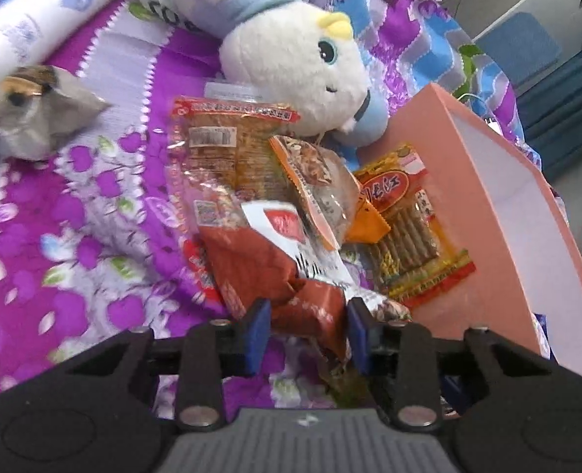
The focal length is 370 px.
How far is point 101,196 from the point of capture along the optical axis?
0.203 m

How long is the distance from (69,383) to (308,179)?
22.5cm

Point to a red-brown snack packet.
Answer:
(270, 276)

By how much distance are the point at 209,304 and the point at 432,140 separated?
0.237 metres

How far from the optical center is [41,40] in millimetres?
182

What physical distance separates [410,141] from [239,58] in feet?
0.572

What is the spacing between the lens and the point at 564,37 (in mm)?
1539

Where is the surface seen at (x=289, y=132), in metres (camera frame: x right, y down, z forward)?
(-0.002, -0.085, 0.293)

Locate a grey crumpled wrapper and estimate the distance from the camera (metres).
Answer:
(32, 117), 0.165 metres

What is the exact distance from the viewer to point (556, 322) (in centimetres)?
42.1

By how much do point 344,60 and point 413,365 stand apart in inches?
10.49

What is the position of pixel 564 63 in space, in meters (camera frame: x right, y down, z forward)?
(1.804, -1.136, 1.746)

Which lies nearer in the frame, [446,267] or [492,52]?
[446,267]

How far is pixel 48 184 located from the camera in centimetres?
19.0

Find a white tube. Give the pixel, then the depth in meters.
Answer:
(38,19), 0.173 meters

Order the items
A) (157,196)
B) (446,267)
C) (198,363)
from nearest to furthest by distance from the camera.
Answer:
(198,363), (157,196), (446,267)

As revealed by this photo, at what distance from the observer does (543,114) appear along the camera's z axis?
6.395ft

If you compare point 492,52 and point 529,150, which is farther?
point 492,52

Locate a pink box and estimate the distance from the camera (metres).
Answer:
(498,226), 0.241 metres

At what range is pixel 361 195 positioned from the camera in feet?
0.968

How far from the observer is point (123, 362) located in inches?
3.04
